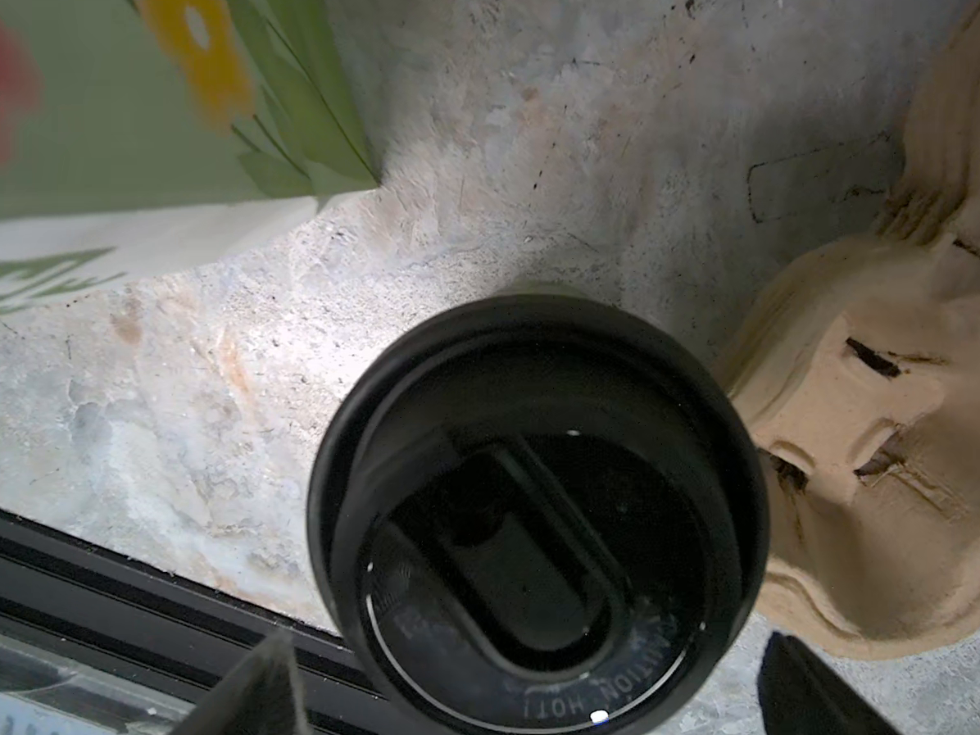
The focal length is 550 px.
**Question:** If you set aside whichever of the takeout coffee @ [535, 499] and the pulp carrier @ [951, 346] is farther from the camera, is the pulp carrier @ [951, 346] what remains?
**Answer:** no

**Question:** Viewing this photo on a small screen that starts at the top and scrolls down, which of the pulp carrier @ [951, 346] or the takeout coffee @ [535, 499] comes into view last?
**Answer:** the takeout coffee

**Question:** If the takeout coffee @ [535, 499] slid steadily rightward across the picture while the pulp carrier @ [951, 346] stayed put, would their side-to-side gap shrink at first?
**Answer:** yes

**Question:** Using screen coordinates where y increases downward, is the dy needed to move a cursor from the takeout coffee @ [535, 499] to the pulp carrier @ [951, 346] negative or positive?
**Answer:** negative

**Question:** Counting objects from the left edge of the photo, would the pulp carrier @ [951, 346] be counted before the takeout coffee @ [535, 499]?
**Answer:** no

**Question:** Raising the minimum range of a depth filter until one of the takeout coffee @ [535, 499] or the pulp carrier @ [951, 346] is dropped, which goes first?
**Answer:** the takeout coffee

